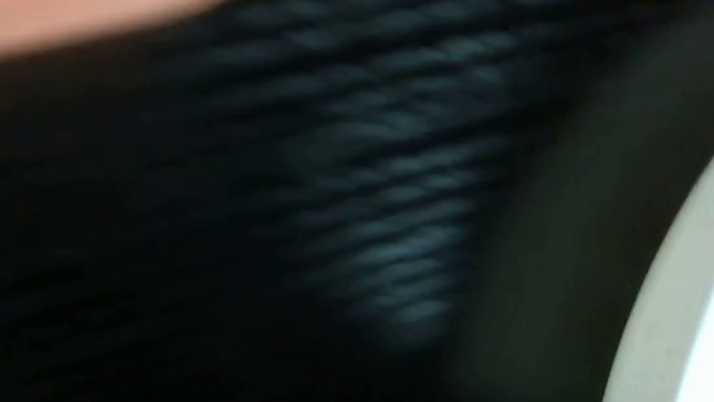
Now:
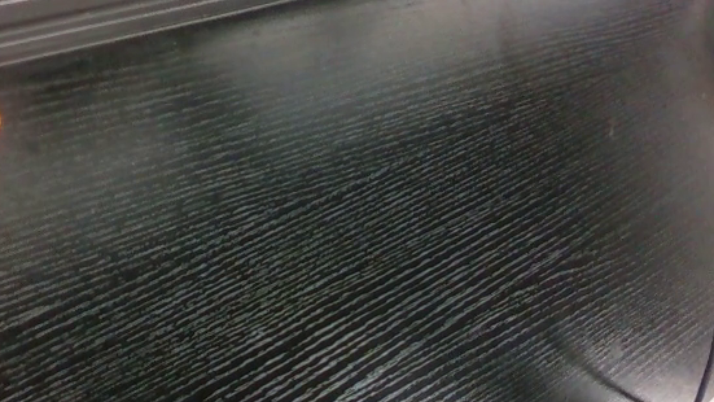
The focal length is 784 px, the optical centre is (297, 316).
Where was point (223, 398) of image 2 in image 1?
out of view
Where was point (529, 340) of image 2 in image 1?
out of view
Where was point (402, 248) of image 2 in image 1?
out of view
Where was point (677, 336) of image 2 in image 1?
out of view
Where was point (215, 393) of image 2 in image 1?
out of view
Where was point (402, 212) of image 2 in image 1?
out of view
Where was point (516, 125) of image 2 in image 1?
out of view
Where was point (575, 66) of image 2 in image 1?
out of view
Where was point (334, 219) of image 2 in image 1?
out of view
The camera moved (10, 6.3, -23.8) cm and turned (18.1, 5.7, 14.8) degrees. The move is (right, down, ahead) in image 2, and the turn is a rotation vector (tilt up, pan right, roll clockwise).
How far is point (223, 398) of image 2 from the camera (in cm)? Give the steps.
Match in image 1: out of view, so can't triangulate
Depth: about 36.2 cm
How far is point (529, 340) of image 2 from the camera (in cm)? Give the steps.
Match in image 1: out of view, so can't triangulate
Depth: about 46.7 cm
